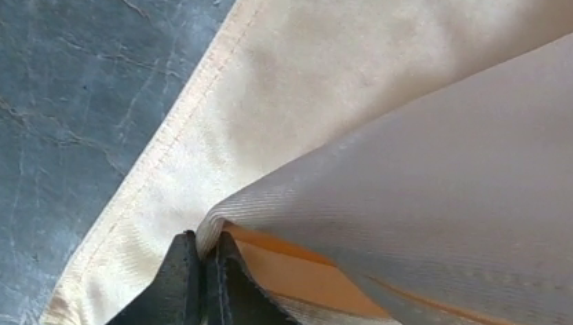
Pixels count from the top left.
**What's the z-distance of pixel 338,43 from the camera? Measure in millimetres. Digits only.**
167

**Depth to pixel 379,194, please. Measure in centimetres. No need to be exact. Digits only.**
16

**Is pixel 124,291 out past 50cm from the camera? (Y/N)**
N

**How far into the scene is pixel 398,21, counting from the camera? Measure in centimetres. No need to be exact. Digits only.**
16

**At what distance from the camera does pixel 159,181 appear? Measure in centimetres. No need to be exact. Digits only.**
20

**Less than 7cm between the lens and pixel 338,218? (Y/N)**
N

